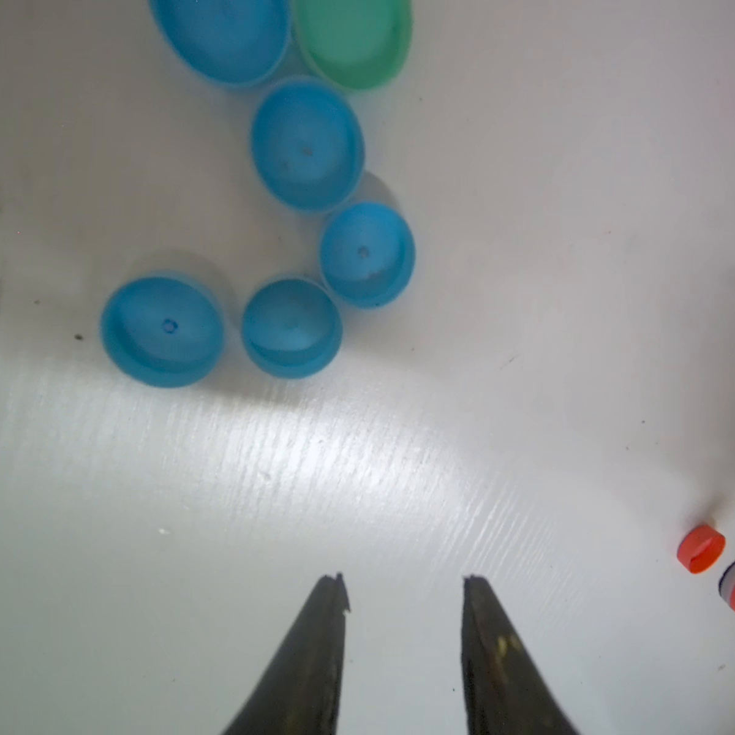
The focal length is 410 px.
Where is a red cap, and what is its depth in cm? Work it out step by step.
Pixel: (701, 547)
Endpoints: (686, 567), (715, 530)
Size in pixels = sqrt((715 - 686)**2 + (567 - 530)**2) = 47 px
Physical size ~ 2.5 cm
Distance = focal length * physical size / size in pixels = 410 * 2.5 / 47 = 21.8 cm
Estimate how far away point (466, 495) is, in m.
0.160
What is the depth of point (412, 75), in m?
0.102
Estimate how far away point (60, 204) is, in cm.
8.9
